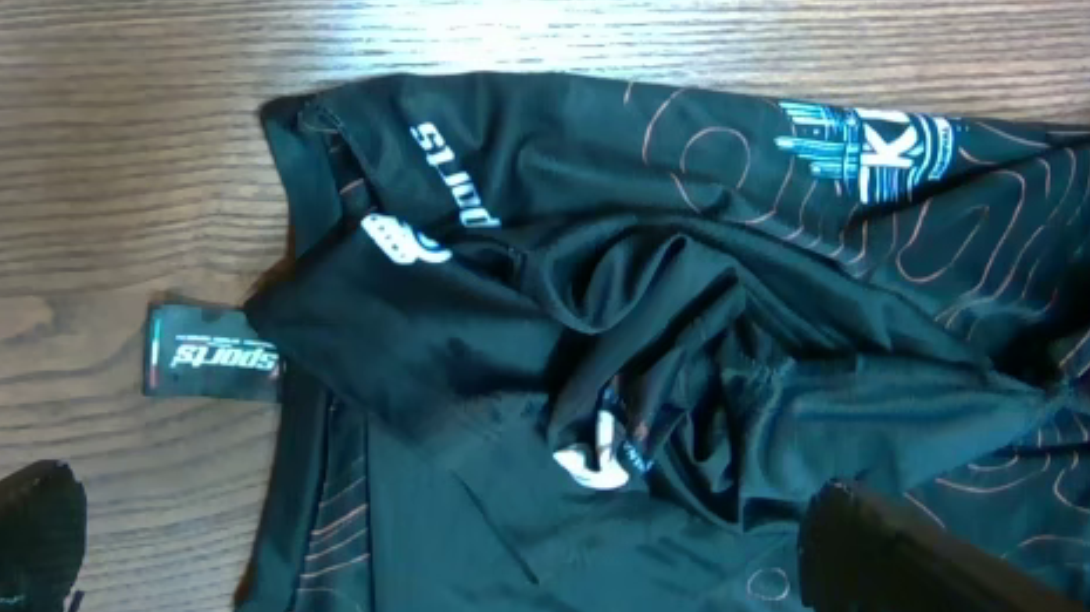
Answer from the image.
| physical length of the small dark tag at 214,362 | 4.0 cm |
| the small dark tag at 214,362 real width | 2.9 cm |
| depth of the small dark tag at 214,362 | 24.5 cm |
